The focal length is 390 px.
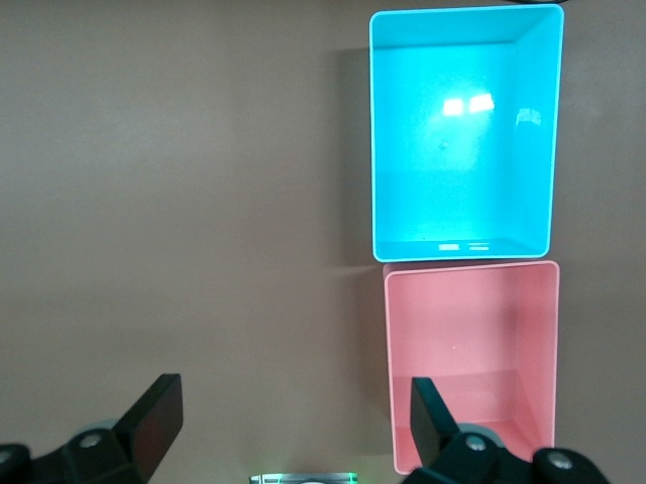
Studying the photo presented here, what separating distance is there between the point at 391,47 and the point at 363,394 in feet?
1.84

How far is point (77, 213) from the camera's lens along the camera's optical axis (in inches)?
24.85

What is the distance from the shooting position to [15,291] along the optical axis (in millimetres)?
654

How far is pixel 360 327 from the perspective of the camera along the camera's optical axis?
650mm

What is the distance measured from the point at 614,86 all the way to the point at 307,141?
0.47m

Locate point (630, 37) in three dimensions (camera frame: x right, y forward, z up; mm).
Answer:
(448, 571, 303)

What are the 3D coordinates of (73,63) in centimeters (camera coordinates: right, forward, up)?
(-38.9, 59.6, 27.9)

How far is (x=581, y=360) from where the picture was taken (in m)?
0.65

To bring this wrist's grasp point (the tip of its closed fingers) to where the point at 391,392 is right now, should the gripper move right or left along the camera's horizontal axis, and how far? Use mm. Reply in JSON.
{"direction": "right", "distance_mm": 110}

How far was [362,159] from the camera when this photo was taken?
0.61 m

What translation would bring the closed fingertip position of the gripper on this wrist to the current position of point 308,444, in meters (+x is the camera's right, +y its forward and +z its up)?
(-0.020, 0.521, -0.295)

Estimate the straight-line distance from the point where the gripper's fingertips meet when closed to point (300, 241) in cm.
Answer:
47.2

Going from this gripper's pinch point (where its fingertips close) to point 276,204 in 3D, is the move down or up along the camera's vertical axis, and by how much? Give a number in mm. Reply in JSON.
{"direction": "up", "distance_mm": 122}

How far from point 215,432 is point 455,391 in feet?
1.39

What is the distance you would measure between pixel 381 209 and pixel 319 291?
16.7 cm

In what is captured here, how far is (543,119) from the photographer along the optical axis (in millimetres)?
523

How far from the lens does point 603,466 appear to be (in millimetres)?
678

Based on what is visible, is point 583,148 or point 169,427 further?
point 583,148

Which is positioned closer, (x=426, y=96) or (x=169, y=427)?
(x=169, y=427)

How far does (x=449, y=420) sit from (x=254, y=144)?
1.818 feet

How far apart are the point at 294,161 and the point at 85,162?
0.34 metres

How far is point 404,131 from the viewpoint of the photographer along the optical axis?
60.1 cm

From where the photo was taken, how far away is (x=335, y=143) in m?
0.61

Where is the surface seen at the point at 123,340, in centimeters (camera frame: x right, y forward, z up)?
(-34.5, 66.3, -16.6)

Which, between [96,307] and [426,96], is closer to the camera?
[426,96]
